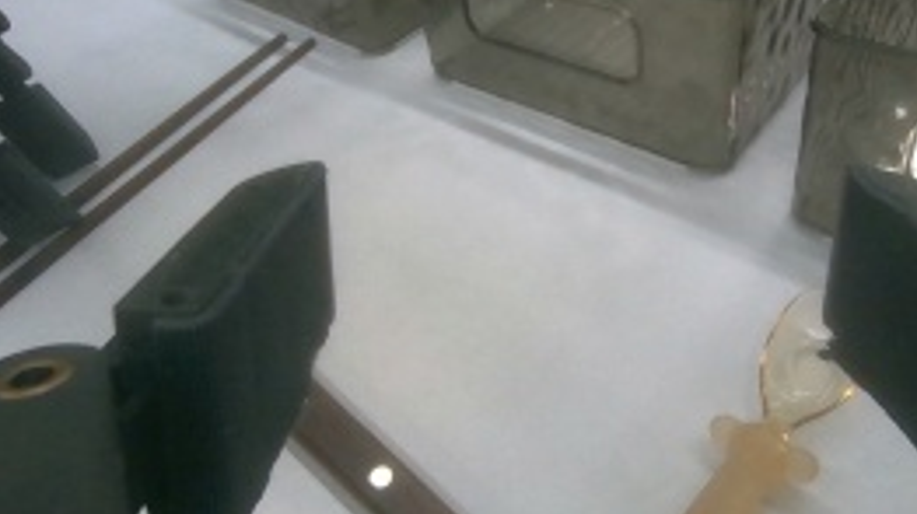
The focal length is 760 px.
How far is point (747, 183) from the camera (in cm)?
28.3
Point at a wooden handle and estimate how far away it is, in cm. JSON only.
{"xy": [764, 463], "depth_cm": 18.8}
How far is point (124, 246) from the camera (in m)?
0.295
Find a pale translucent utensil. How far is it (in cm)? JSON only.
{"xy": [806, 386], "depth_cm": 21.6}
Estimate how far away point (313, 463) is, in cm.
21.5
